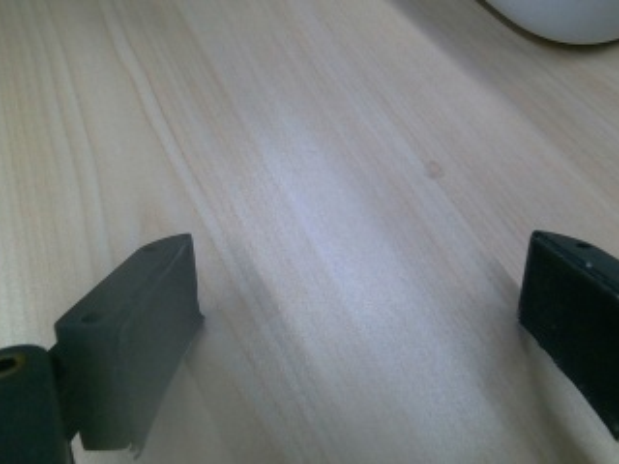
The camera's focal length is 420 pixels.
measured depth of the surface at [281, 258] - 11.1 cm.
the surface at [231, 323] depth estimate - 10.4 cm.
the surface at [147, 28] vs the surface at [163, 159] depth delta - 3.1 cm.
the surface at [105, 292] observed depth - 7.0 cm.
